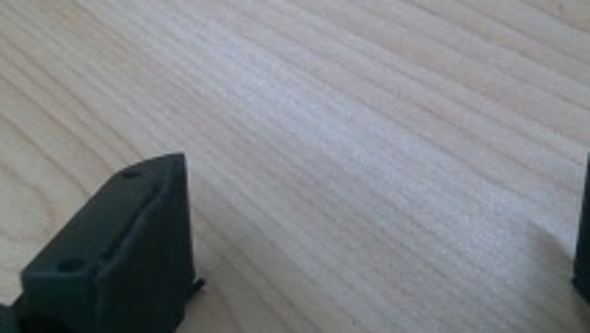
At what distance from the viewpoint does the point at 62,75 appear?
5.11 inches

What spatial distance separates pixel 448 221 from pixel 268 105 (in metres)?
0.04

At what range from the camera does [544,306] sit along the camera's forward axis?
100 mm

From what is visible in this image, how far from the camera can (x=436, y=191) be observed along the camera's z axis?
112mm

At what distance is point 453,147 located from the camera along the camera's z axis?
116 mm

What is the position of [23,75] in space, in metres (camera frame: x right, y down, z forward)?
(-0.057, -0.019, 0.130)

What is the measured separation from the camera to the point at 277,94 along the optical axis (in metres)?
0.12

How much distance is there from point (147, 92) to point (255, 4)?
3.2 cm

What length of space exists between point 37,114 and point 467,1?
9.6 cm

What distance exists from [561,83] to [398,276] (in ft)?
0.18

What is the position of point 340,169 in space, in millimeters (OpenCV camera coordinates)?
(9, 0, 115)

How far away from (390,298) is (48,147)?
7.3cm

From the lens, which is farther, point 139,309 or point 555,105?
point 555,105

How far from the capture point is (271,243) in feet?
0.36

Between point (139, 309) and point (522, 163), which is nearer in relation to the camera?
point (139, 309)

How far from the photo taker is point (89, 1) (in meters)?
0.14

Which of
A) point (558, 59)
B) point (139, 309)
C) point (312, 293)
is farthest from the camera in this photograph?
point (558, 59)

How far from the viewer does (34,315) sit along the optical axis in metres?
0.06

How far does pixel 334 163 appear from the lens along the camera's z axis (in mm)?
116

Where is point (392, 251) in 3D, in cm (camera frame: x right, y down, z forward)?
(1.8, 1.5, 10.7)

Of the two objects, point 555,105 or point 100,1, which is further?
point 100,1

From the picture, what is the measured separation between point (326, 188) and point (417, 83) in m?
0.03

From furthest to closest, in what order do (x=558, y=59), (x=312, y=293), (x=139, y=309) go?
1. (x=558, y=59)
2. (x=312, y=293)
3. (x=139, y=309)
